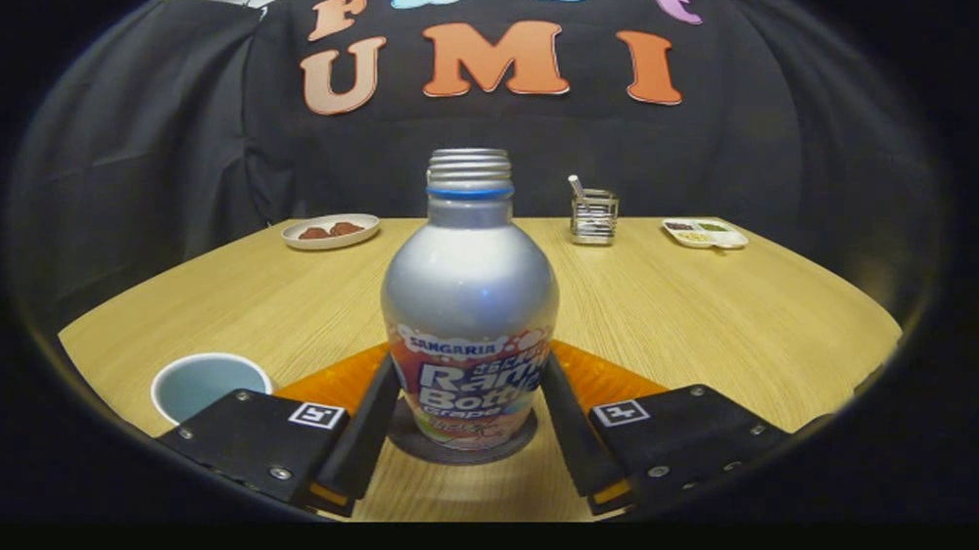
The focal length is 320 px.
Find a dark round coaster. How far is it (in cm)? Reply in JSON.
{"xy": [406, 435], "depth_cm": 14.9}
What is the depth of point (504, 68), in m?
0.718
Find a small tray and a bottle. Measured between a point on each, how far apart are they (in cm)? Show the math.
Small tray: pixel (698, 231), depth: about 51.7 cm
Bottle: pixel (472, 297), depth: about 9.3 cm
Gap in the image plane: about 48.9 cm
Depth gap = 51.7 - 9.3 = 42.4 cm
Straight-line distance = sqrt(gap in the image plane^2 + depth gap^2) = sqrt(48.9^2 + 42.4^2) = 64.7 cm
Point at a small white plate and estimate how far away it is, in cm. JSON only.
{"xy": [319, 244], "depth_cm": 58.8}
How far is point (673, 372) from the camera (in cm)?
19.0
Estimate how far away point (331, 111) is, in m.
0.842
